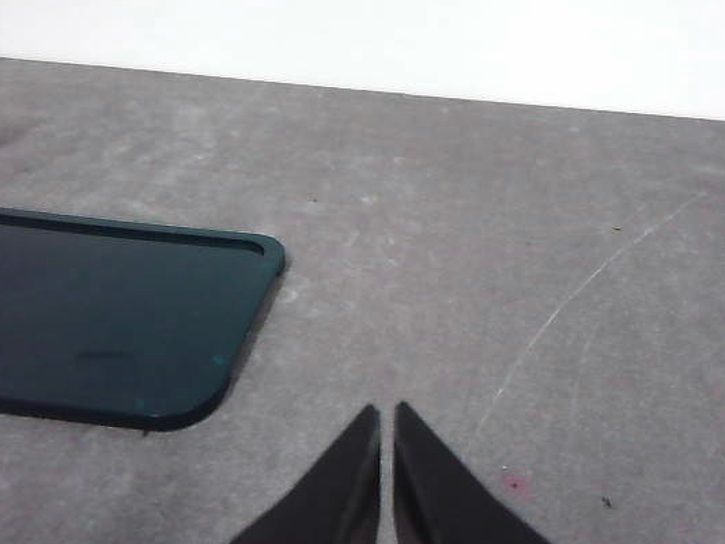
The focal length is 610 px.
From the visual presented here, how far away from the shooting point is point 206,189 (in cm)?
47.0

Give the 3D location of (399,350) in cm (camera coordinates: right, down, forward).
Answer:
(1.9, 4.1, 32.2)

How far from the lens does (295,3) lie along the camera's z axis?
2.148ft

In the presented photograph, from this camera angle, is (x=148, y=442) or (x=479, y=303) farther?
(x=479, y=303)

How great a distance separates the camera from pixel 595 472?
10.20 inches

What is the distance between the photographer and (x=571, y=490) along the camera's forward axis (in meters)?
0.25

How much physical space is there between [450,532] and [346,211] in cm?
38.4

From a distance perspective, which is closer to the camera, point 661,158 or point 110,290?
point 110,290

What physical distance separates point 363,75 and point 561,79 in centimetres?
21.4

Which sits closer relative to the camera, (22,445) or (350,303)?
(22,445)

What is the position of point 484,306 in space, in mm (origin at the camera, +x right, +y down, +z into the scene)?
(72, 20, 358)

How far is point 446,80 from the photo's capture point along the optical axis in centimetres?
67.5

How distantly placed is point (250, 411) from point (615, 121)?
1.762 feet

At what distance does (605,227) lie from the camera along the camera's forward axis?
0.45 metres

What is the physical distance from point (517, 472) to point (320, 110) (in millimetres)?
466

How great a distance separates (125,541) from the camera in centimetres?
22.6

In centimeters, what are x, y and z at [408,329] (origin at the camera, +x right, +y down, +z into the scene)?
(2.6, 3.2, 33.7)

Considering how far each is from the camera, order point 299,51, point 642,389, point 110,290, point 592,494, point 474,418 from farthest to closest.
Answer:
1. point 299,51
2. point 110,290
3. point 642,389
4. point 474,418
5. point 592,494

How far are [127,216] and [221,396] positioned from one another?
0.20m

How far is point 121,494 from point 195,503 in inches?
1.15

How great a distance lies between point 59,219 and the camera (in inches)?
16.24

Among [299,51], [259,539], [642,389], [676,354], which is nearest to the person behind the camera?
[259,539]

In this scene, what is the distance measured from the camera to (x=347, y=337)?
1.079ft
